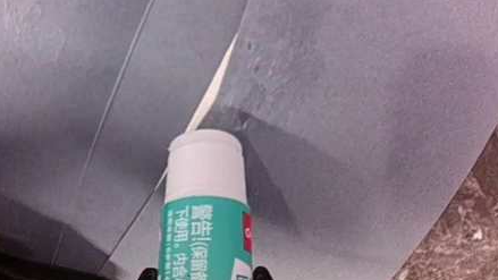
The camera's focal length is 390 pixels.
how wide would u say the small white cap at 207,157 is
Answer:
20 mm
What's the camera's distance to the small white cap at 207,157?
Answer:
97 mm
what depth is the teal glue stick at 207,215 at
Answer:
87 mm
